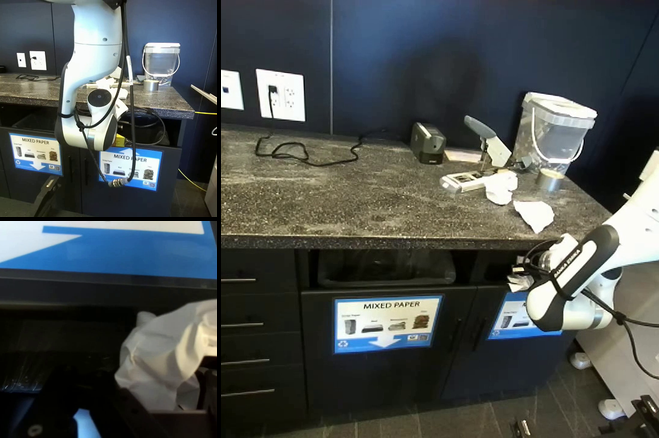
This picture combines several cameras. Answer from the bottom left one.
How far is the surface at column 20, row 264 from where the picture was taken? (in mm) 132 millimeters
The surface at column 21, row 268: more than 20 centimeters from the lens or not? nope
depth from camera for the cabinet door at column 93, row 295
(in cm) 12.7 centimeters
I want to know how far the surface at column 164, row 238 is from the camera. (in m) 0.149 meters
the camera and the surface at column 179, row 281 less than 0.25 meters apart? yep
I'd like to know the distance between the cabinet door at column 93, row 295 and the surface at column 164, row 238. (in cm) 6.6 centimeters
